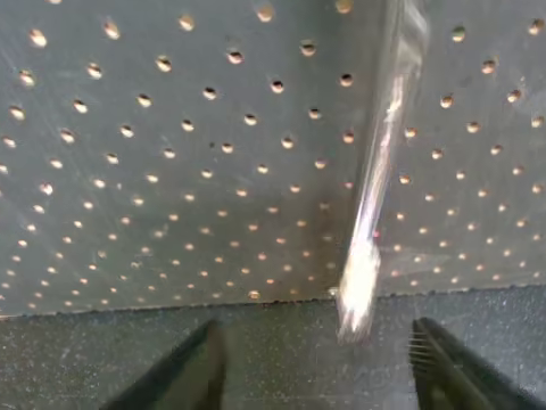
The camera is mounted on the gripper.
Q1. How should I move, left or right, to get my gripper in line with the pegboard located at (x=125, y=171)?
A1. Left.

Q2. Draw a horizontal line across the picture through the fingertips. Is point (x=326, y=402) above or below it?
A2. Below.

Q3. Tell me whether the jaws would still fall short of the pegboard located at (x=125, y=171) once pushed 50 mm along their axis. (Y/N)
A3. Y.

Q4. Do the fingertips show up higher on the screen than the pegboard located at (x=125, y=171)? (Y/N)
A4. N.

